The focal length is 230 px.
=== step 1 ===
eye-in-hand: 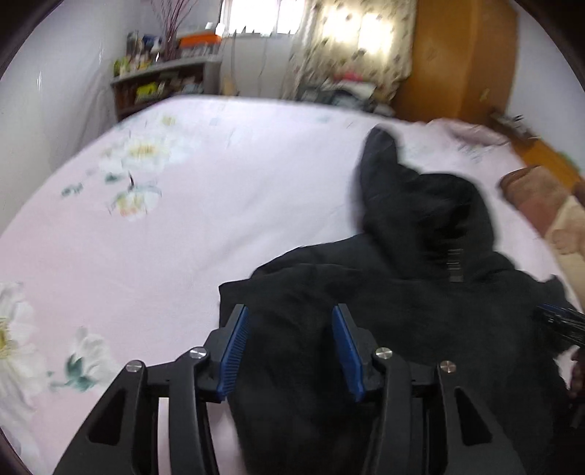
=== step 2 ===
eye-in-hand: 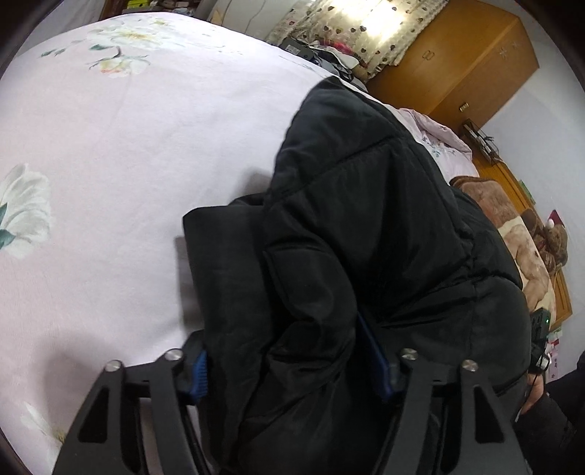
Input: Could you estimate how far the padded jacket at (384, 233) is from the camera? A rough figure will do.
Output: About 10 cm.
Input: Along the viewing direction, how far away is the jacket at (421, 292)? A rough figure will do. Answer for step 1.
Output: About 15 cm.
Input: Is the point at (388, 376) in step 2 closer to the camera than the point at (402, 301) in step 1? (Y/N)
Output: Y.
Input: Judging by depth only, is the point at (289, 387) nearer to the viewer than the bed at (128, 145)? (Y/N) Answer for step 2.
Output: Y.
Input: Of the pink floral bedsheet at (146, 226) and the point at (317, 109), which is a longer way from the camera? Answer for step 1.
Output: The point at (317, 109).
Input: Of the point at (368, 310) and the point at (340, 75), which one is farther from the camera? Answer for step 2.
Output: The point at (340, 75).
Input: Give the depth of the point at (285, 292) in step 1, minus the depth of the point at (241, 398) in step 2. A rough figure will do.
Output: 6 cm.
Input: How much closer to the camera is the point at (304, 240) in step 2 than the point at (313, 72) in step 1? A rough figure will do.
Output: 112 cm.
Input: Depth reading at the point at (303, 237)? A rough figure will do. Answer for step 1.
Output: About 24 cm.
